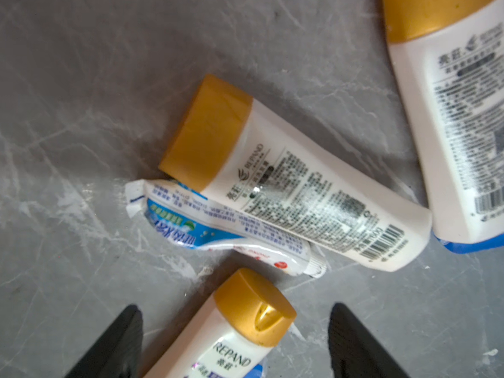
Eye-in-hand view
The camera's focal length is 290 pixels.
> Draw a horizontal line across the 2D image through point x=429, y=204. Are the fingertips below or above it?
below
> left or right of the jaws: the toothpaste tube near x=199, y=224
left
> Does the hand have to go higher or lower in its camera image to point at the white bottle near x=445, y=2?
up
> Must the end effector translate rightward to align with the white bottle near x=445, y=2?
yes
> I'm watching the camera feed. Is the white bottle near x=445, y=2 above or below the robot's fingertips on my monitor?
above
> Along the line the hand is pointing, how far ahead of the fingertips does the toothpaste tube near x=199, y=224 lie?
1.3 inches
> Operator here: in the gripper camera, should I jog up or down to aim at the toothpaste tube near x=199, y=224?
up
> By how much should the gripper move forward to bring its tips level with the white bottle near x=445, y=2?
1.8 inches
